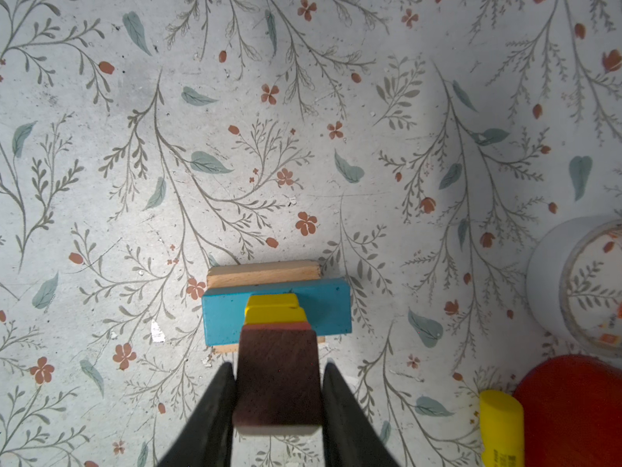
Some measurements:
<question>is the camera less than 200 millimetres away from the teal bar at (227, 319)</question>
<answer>yes</answer>
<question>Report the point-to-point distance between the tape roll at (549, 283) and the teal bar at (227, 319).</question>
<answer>228 millimetres</answer>
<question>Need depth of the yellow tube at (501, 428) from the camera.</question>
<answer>207 millimetres</answer>
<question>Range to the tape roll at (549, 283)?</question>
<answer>210 millimetres</answer>
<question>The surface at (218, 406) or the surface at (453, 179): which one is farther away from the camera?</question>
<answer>the surface at (453, 179)</answer>
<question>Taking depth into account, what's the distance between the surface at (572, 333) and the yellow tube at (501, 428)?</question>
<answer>80 millimetres</answer>
